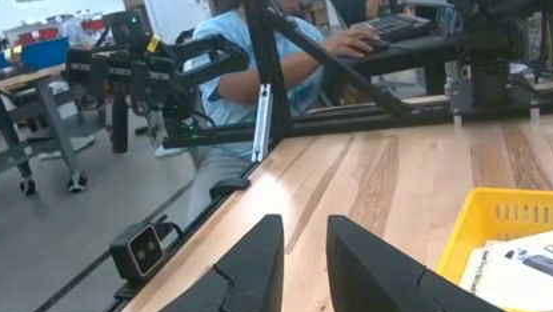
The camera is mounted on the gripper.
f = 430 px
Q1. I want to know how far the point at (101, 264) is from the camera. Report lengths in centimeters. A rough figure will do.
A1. approx. 210 cm

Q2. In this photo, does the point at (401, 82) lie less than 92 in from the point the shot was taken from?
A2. yes

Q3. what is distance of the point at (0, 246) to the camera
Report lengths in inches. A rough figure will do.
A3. approx. 102 in

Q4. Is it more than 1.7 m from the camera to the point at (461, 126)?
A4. no

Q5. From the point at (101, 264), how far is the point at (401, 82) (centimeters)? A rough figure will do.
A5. approx. 169 cm

